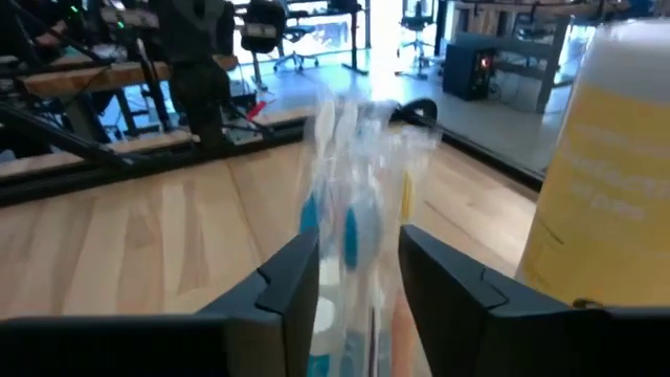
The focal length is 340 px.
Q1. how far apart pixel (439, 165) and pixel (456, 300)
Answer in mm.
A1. I'd say 462 millimetres.

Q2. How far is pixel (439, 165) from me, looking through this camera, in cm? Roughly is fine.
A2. It's roughly 51 centimetres from the lens.

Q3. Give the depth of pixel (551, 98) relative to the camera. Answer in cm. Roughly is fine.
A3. Roughly 301 centimetres.

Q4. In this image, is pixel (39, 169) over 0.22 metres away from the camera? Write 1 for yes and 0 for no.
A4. 1

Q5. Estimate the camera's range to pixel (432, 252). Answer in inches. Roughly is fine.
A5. I'd estimate 3 inches.

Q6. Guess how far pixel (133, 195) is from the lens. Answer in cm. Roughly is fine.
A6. The camera is 48 centimetres from pixel (133, 195).

